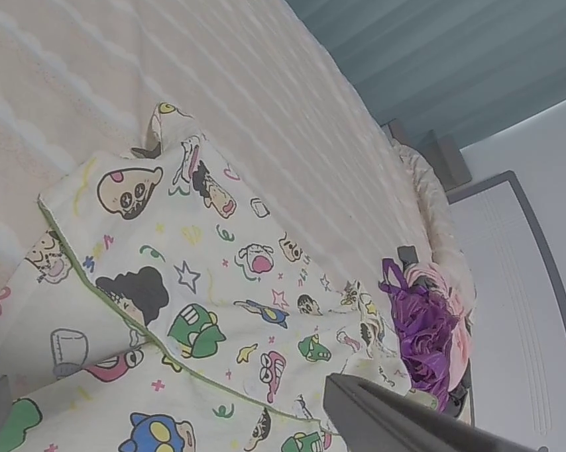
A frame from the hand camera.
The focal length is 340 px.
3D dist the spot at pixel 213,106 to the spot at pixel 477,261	1495 mm.
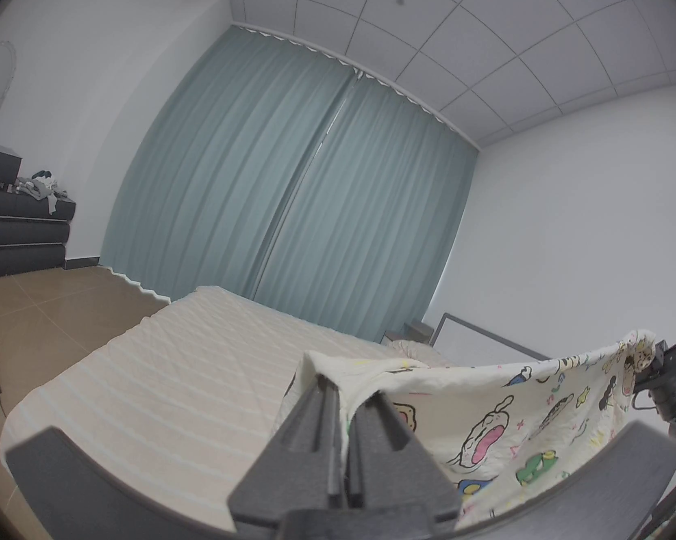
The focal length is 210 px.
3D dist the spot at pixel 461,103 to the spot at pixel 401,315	2355 mm.
